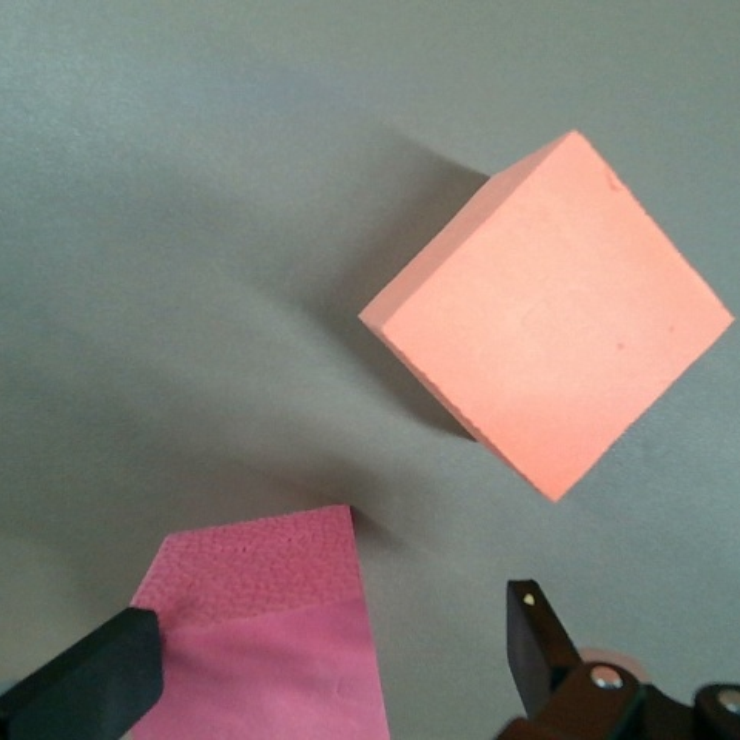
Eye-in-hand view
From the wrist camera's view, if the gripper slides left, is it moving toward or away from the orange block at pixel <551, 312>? away from
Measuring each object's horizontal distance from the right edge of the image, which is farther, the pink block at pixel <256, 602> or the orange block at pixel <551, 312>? the pink block
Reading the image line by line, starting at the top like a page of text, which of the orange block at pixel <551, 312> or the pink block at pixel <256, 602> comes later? the pink block
